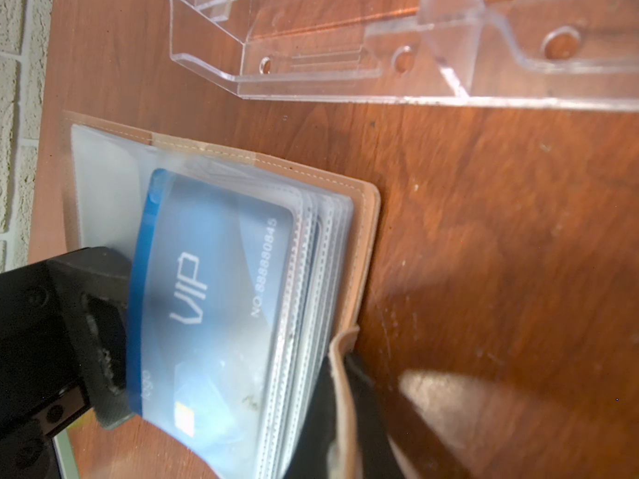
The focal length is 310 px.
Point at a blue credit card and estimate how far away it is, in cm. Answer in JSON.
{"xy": [215, 236], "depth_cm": 9.5}
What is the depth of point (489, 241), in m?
0.073
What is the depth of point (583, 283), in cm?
6.3
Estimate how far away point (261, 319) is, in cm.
9.2
